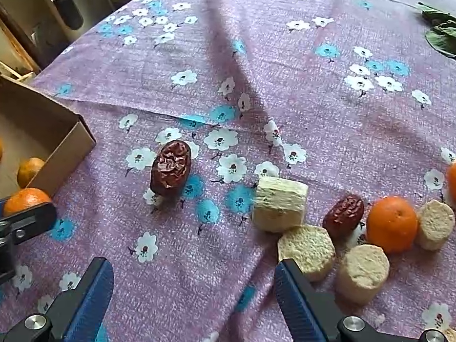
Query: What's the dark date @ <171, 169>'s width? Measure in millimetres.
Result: 27
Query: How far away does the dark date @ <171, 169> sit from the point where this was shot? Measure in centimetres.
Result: 20.8
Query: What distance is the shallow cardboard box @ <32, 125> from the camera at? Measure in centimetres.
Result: 30.5
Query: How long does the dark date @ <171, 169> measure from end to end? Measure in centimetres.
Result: 4.3
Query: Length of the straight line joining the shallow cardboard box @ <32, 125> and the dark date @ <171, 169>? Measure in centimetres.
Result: 20.3
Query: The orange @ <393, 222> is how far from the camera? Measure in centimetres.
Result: 14.4
